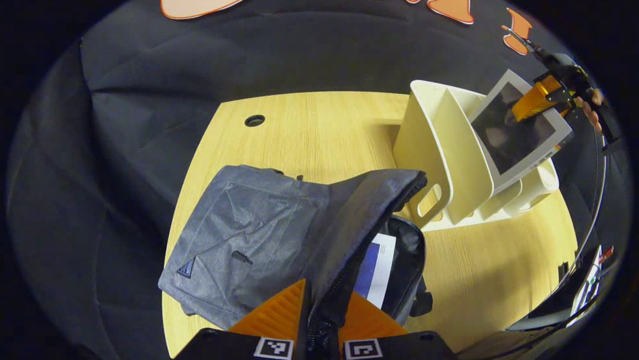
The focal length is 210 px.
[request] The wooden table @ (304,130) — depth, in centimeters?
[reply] That's 50.0 centimeters.
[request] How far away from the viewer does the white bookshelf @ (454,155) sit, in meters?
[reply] Maybe 0.333 meters.
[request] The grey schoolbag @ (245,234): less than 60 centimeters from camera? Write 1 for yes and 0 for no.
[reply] 1
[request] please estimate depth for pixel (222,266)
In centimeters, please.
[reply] It's roughly 25.9 centimeters from the lens.
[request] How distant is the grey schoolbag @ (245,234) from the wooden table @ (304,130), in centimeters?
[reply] Just about 32.0 centimeters.
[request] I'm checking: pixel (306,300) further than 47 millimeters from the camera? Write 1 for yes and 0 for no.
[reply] 1
